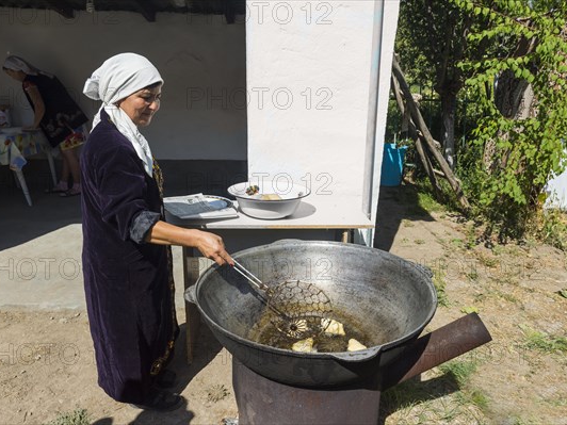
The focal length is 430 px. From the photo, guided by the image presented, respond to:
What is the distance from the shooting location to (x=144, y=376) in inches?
90.7

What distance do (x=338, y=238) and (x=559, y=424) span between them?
5.37 ft

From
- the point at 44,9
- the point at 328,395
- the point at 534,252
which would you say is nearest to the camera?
the point at 328,395

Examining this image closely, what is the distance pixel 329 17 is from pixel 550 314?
111 inches

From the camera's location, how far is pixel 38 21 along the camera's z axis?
6049 millimetres

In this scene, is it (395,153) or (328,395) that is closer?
(328,395)

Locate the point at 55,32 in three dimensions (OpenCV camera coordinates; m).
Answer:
(-3.18, -2.51, 6.09)

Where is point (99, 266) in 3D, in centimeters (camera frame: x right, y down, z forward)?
(-88, 26, 208)

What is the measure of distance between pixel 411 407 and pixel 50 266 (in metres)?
3.36

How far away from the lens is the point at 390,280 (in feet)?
6.44

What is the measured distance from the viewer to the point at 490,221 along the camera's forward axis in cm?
504

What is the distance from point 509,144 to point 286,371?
3757 mm

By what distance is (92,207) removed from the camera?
1.99 m

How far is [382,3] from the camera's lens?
2.94 meters

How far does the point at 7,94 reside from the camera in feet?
20.8

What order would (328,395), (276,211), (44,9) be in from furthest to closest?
(44,9) > (276,211) > (328,395)

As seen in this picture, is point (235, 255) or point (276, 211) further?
point (276, 211)

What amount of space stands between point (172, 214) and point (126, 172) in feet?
2.69

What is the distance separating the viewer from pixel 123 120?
193 centimetres

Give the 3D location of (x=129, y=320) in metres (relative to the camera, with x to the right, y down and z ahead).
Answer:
(-0.77, 0.54, 2.17)

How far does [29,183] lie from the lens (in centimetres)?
656

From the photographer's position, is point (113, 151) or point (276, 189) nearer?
point (113, 151)

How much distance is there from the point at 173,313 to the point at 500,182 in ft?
11.8
